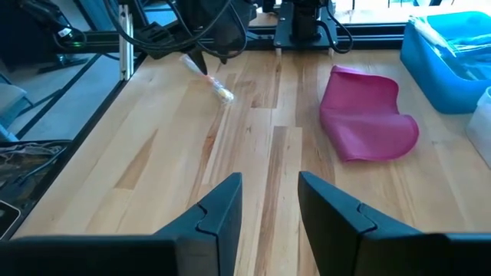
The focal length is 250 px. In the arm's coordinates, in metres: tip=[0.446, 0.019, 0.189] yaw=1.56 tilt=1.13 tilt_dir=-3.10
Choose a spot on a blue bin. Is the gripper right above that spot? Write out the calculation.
Blue bin: at (453, 92)
Going straight down, the gripper lands: below the image
Gap right in the image ≈ 0.254 m
Gap up in the image ≈ 0.220 m
Image right, in the arm's axes = (cos(yaw), sin(yaw)) = (cos(1.56), sin(1.56)) = (0.011, 1.000)
Image up, in the arm's axes = (-sin(yaw), cos(yaw)) = (-1.000, 0.011)
Move = gap right × image right + gap up × image up = 0.254 × (0.011, 1.000) + 0.220 × (-1.000, 0.011) = (-0.217, 0.256) m
New position = tip + move = (0.446, 0.019) + (-0.217, 0.256) = (0.229, 0.275) m
Length of the move = √((-0.217)² + 0.256²) = 0.336 m
Lined up (within 0.02 m)? 0.336 ≥ 0.02, so no
